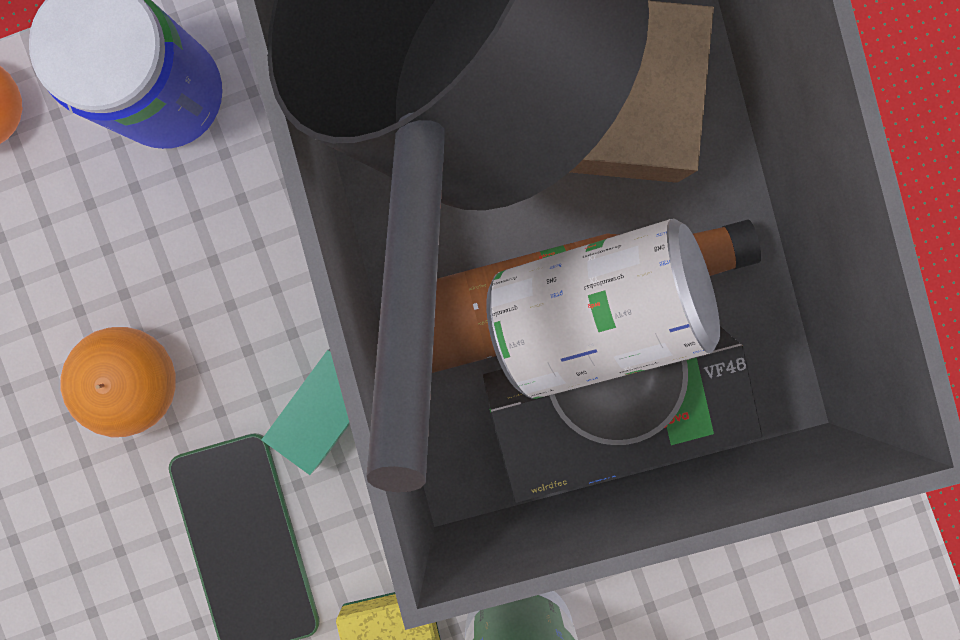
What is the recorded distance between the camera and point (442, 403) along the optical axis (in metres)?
0.816

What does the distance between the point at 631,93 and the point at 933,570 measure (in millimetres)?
395

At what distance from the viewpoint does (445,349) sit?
2.495ft

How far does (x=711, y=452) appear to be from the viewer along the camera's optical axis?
2.679 feet

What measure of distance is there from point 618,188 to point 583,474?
0.681 feet

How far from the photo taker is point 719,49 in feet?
2.663

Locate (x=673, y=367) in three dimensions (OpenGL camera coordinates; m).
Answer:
(0.115, -0.028, -0.698)

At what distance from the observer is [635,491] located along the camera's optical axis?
2.477 feet

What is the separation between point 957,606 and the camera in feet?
2.695

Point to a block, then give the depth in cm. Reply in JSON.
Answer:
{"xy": [311, 419], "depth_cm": 77.7}

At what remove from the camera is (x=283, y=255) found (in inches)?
32.19

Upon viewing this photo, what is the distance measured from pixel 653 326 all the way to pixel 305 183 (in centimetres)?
19.3

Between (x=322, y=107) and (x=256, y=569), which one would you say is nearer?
(x=322, y=107)

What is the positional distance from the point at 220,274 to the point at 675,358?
1.148 ft

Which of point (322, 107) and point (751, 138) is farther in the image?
point (751, 138)

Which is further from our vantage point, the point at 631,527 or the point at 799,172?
the point at 799,172

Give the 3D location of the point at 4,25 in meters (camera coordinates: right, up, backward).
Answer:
(-0.643, 0.398, -1.592)

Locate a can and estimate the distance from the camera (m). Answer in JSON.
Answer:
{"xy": [603, 310], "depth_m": 0.606}

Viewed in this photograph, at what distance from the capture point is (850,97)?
607mm
